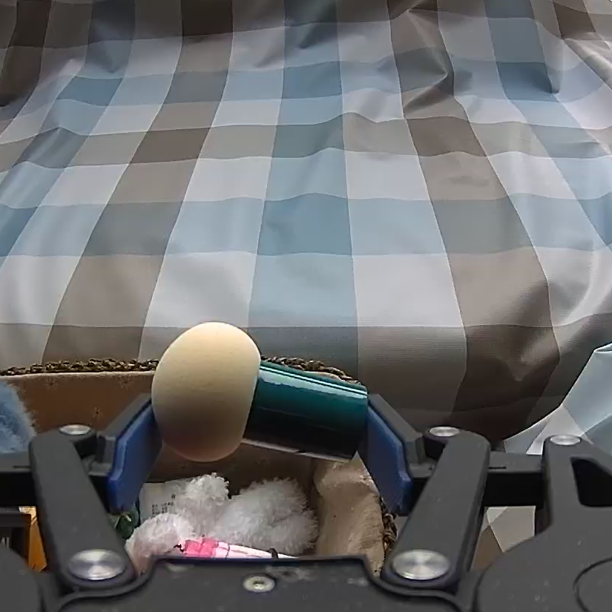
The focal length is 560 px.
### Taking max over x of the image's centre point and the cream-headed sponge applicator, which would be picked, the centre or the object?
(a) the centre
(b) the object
(a)

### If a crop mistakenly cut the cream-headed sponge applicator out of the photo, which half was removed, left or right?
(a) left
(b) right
(a)

